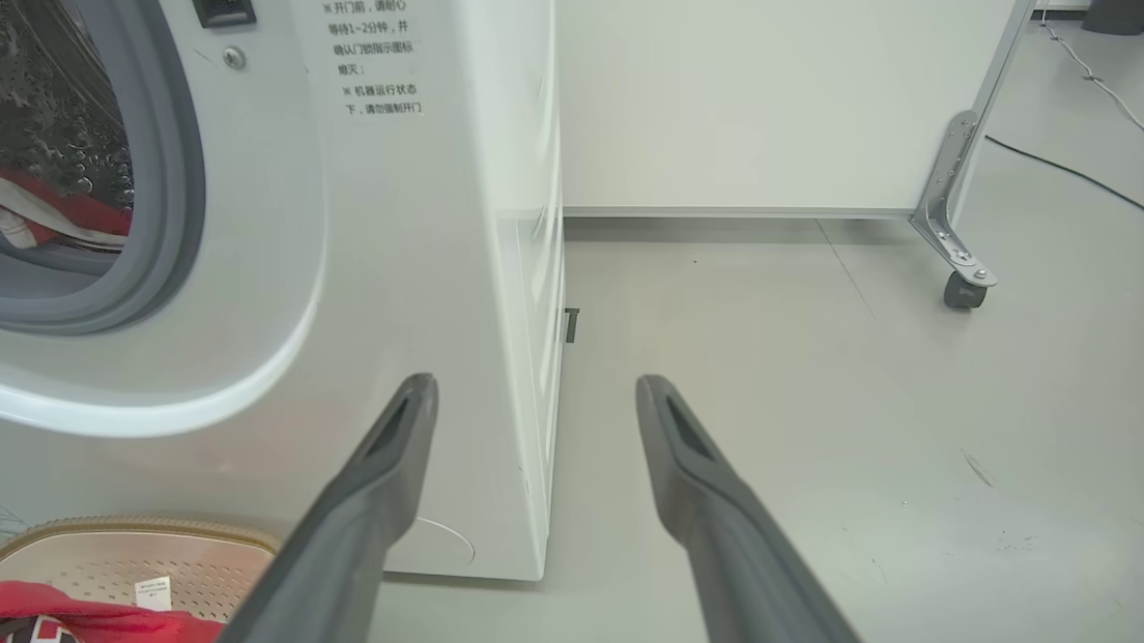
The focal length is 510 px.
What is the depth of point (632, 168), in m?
0.812
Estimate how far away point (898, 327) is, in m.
0.719
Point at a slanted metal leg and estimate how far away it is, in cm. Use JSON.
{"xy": [927, 221], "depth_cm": 78.2}
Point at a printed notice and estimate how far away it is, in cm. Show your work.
Position in the image: (366, 26)
Endpoints: (325, 49), (416, 37)
Apparent span = √((416 − 325)² + (49 − 37)²) = 92 px
True span ≈ 3.3 cm
Distance from the camera = focal length × true span ÷ apparent span = 510 × 3.3 ÷ 92 = 18.3 cm
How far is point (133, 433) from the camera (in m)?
0.349
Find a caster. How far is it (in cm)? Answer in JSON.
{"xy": [965, 295], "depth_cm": 71.1}
